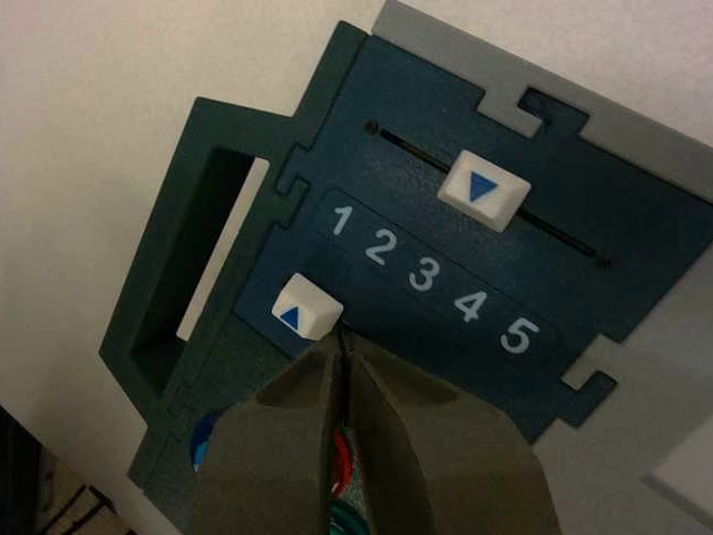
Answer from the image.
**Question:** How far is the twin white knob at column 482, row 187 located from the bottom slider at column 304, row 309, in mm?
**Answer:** About 59 millimetres

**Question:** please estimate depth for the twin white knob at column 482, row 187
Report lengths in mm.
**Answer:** About 113 millimetres

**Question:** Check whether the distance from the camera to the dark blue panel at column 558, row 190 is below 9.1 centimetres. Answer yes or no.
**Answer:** No

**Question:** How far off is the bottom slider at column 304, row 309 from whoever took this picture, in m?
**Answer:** About 0.138 metres

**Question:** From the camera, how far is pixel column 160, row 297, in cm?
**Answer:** About 18.1 centimetres

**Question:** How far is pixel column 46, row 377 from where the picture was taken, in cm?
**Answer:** About 33.9 centimetres

